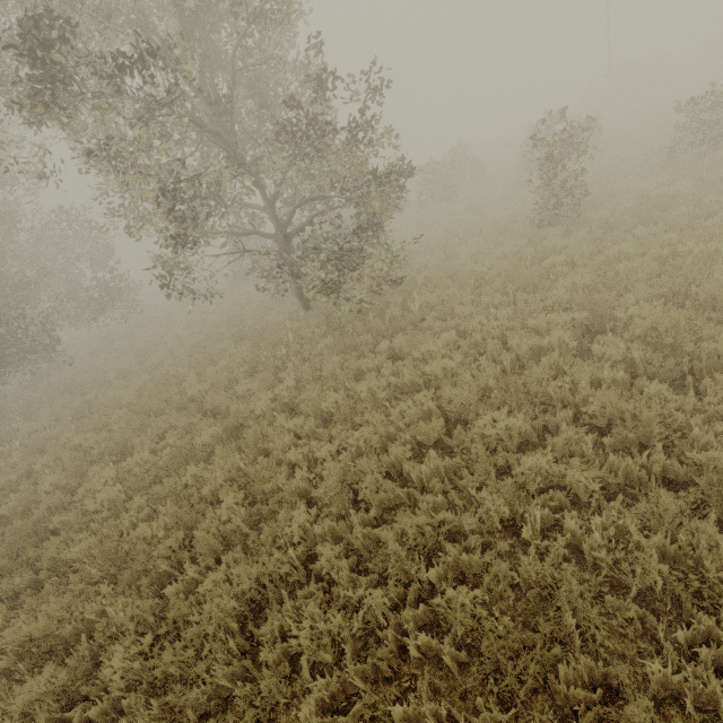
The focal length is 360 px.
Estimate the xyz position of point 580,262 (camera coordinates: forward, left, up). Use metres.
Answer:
(8.69, -5.25, 2.38)

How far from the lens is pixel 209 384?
9.62 metres

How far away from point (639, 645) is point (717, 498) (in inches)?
61.6

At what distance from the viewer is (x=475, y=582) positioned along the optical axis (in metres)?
3.72

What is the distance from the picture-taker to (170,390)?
1067cm

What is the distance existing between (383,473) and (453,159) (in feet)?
83.4

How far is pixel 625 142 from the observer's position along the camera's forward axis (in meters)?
18.0

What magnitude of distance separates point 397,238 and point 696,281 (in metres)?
13.4

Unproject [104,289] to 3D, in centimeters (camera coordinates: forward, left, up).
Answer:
(2031, 1444, 403)

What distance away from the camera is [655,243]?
7836mm

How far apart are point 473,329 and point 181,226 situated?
21.1ft

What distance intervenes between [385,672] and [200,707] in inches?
72.7

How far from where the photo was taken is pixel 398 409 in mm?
5914

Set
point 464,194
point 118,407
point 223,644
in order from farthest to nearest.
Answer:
point 464,194 > point 118,407 > point 223,644

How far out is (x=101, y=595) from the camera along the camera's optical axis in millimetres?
5340

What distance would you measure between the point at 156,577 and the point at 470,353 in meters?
6.34

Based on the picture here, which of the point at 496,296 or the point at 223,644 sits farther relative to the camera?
the point at 496,296

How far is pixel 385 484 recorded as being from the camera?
4766mm

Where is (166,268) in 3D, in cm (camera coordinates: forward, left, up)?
(860, 464, 222)

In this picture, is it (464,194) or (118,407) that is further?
(464,194)

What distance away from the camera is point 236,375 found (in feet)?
33.9

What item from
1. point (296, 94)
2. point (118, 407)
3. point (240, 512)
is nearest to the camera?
point (240, 512)

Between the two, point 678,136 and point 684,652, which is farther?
point 678,136
